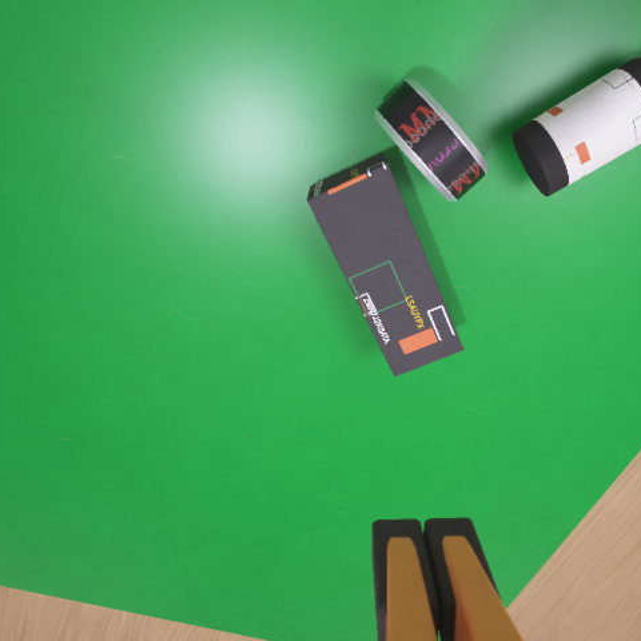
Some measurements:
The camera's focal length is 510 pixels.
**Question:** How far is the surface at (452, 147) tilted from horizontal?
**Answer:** roughly 3 deg

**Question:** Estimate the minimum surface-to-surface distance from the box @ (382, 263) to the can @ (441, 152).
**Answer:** roughly 1.3 centimetres

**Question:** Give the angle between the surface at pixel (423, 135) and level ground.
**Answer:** roughly 21 deg

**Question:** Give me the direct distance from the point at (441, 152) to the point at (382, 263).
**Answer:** roughly 10.0 centimetres

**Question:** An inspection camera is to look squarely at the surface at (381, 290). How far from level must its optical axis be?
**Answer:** roughly 90 deg

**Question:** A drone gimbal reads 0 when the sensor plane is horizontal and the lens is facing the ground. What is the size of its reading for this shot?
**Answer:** roughly 27 deg

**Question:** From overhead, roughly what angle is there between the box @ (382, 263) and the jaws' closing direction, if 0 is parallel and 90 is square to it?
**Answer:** roughly 66 deg

